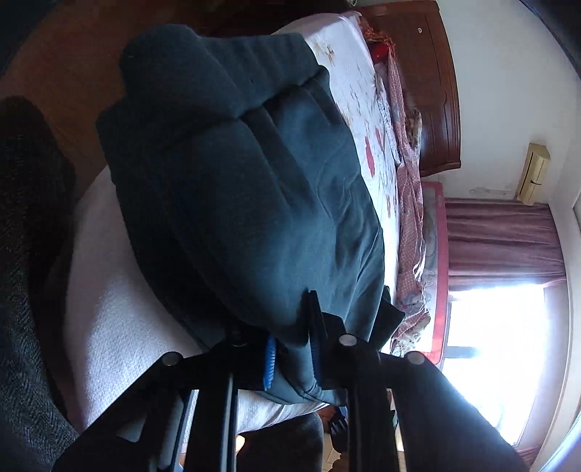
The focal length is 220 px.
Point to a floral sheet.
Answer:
[367,120]

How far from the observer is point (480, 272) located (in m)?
1.662

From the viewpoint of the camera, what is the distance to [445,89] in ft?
3.801

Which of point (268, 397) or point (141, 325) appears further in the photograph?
point (268, 397)

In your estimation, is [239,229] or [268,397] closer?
[239,229]

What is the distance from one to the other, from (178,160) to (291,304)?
0.080m

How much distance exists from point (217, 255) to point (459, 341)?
2.585m

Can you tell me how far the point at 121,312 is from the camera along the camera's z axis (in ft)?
0.237

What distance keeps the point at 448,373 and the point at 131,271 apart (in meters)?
2.606

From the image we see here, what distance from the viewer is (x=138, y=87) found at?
0.198 ft

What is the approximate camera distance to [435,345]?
1.265m

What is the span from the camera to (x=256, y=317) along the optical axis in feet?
0.307

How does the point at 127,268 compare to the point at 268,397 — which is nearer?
the point at 127,268

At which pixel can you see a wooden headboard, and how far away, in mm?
[432, 91], 1223 mm

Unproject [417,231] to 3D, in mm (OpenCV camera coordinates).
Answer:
(686, -69, 1072)

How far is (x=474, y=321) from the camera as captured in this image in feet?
5.433

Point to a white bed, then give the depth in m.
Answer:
(109,327), 0.066 m

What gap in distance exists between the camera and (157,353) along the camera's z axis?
8.4 centimetres

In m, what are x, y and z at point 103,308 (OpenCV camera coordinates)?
(-0.076, 0.027, 0.065)

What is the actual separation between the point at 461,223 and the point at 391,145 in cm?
189.6
